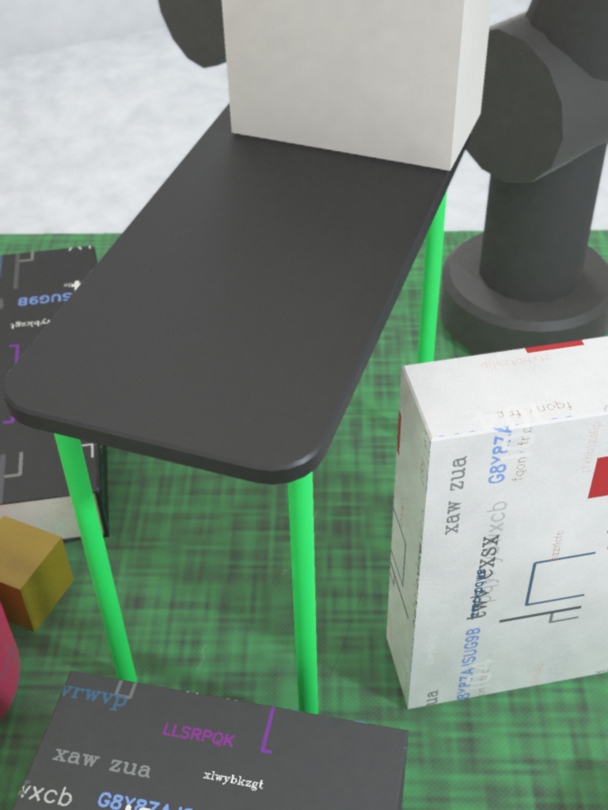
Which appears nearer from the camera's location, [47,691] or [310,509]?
[310,509]

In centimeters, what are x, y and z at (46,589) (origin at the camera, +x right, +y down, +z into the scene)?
(-12.2, 8.7, 50.0)

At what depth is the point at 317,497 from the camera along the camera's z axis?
55.8 cm

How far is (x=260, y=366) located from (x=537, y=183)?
28.3cm

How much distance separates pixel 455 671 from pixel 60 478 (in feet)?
0.70

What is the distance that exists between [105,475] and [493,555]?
24.0 cm

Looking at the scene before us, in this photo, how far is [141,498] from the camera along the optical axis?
1.839 feet

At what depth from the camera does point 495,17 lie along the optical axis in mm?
2890

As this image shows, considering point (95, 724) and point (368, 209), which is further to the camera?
point (368, 209)

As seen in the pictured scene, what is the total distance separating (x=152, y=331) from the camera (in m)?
0.36

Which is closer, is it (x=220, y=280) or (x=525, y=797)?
(x=220, y=280)

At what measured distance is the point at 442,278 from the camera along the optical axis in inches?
25.34

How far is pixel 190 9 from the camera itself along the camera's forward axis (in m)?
0.65

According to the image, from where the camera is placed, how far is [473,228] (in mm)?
2155

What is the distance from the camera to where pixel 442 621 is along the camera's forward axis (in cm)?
42.5

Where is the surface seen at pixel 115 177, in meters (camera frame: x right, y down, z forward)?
(-0.413, -0.500, 2.328)

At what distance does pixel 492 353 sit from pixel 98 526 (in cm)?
16.1

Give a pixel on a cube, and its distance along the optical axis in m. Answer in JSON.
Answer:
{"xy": [31, 573], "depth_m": 0.484}
